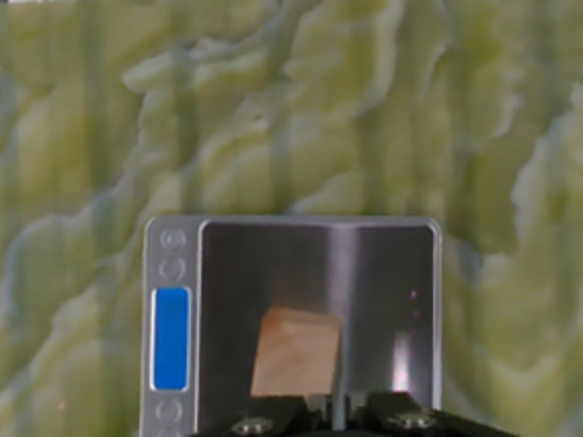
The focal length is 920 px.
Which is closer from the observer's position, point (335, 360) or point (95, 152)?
point (335, 360)

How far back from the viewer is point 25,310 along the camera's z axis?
0.411 m

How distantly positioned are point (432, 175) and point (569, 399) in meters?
0.111

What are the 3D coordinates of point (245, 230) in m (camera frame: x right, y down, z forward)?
(-0.019, 0.005, 0.387)

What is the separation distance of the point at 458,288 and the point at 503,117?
7.6cm

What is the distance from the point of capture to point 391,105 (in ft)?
1.298

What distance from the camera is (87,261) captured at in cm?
40.8

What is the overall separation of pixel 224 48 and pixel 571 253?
0.568ft

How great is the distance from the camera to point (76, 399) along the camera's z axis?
0.410 m

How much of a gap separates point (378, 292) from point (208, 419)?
0.288 feet

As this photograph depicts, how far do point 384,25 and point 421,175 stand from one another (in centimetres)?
6.7

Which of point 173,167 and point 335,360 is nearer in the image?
point 335,360

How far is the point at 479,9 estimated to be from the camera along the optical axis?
0.391 metres

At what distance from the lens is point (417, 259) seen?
0.382 meters

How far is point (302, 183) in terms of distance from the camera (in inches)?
15.73

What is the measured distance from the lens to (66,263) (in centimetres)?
40.9

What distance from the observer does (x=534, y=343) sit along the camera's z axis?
39.3 cm

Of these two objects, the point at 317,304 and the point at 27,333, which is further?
the point at 27,333

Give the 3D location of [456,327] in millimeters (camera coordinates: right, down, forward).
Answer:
(71, 47, 396)

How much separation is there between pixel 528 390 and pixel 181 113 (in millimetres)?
190

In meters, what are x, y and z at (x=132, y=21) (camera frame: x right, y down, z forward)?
(-0.069, -0.086, 0.404)
